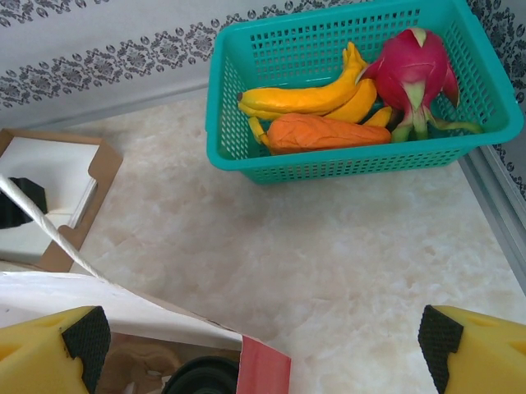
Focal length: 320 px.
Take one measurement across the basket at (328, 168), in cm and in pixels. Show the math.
True span ~ 35.7 cm
Edge pixels: (207, 103), (506, 73)
Span in the image = sqrt((506 - 207)**2 + (103 - 73)**2) = 301 px
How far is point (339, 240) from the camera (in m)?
0.421
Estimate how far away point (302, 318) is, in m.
0.385
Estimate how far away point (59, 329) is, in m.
0.075
